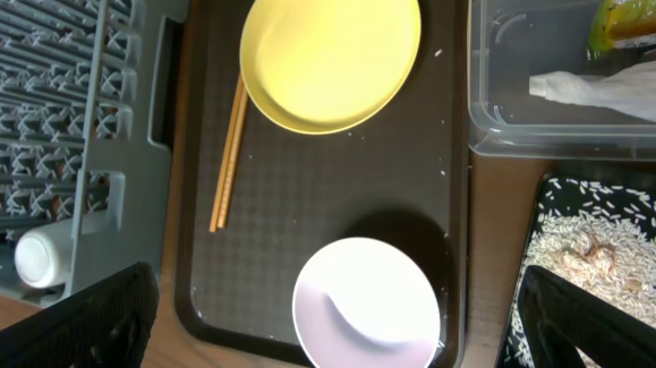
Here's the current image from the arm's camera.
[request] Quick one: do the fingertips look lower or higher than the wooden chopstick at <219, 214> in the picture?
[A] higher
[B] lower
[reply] B
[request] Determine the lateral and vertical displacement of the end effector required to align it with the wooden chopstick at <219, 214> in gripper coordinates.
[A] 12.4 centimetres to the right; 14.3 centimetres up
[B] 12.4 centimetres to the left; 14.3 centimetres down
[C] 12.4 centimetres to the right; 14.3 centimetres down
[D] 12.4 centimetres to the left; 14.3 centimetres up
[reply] B
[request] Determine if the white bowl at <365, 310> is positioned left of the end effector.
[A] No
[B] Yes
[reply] A
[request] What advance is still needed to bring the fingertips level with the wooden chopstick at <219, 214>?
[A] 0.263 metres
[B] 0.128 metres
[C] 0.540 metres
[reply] A
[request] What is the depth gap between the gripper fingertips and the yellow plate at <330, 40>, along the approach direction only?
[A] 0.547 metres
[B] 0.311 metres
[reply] B
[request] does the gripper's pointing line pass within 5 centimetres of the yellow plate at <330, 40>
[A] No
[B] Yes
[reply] B
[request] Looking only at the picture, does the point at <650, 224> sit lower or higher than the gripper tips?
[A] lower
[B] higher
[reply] B
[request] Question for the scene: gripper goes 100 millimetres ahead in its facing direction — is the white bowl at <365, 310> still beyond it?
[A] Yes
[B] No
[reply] A
